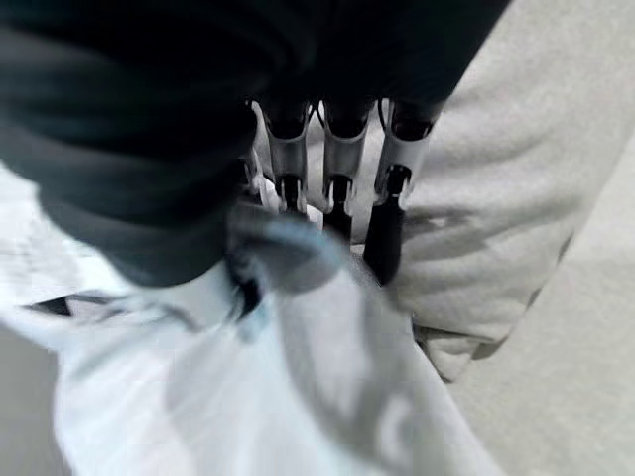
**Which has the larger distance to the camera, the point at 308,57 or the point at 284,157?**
The point at 284,157.

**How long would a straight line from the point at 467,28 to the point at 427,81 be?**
1.3 cm.

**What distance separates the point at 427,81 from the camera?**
7.8 cm.

